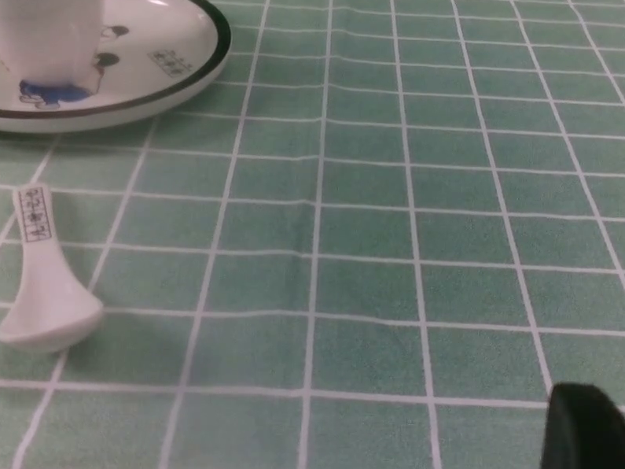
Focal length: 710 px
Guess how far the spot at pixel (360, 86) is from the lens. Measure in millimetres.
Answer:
Maybe 462mm.
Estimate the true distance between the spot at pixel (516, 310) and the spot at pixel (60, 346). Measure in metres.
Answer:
It's about 0.190m.
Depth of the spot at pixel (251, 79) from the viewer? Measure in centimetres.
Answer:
Roughly 46.4cm.
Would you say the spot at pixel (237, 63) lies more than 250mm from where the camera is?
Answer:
yes
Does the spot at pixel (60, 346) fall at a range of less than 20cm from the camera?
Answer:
no
